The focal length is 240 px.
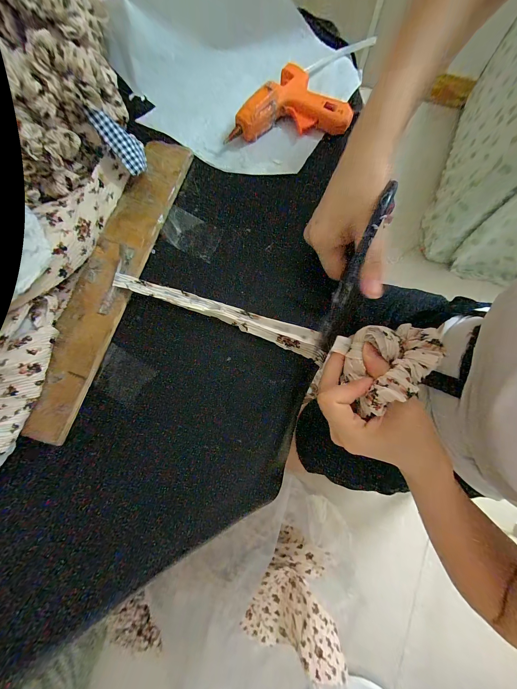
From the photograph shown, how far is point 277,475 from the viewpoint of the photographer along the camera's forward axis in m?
0.281

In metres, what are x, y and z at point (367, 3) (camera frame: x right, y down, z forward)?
(0.266, -0.837, 0.597)

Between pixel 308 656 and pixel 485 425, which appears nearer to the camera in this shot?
pixel 485 425

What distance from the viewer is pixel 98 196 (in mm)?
279

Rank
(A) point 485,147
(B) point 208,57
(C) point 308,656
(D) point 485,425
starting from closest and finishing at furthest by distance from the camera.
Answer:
(D) point 485,425 → (B) point 208,57 → (C) point 308,656 → (A) point 485,147

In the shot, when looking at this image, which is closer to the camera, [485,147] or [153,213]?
[153,213]

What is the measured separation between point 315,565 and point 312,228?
73.0 cm

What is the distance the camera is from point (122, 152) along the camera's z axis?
0.271 metres

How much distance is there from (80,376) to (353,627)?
4.019 feet

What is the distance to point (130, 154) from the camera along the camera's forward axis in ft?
0.901

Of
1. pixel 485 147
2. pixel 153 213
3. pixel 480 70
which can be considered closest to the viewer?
pixel 153 213

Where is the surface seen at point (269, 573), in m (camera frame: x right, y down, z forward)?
(0.025, 0.521, 0.553)

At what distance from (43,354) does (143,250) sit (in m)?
0.147

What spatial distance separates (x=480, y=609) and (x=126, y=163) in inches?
23.64

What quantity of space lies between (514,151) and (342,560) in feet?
3.829

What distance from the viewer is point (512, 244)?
2.888 feet

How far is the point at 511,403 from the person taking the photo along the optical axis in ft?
0.659

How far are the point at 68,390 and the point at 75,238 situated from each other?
16.1 centimetres

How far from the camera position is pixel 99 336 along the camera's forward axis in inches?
10.14

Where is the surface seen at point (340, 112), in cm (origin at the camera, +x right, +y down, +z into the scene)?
(10.3, -29.3, 30.8)

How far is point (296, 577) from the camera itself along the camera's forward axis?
56.3 cm

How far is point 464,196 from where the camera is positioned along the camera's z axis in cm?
83.9

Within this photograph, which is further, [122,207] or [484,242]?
[484,242]
